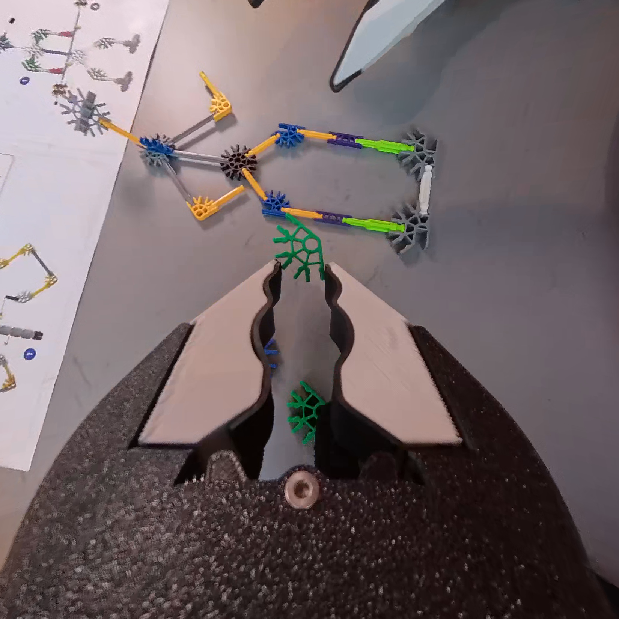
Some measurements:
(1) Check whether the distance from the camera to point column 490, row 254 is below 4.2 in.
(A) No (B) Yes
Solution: (A)
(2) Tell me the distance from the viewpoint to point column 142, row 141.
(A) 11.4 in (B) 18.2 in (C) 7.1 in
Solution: (C)
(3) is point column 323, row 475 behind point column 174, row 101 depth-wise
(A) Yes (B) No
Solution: (B)
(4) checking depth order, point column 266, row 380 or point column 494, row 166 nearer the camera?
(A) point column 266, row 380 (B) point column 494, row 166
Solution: (A)
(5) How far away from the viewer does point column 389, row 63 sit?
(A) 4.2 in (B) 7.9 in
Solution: (B)
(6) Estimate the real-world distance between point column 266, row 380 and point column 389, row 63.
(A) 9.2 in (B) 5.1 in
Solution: (A)
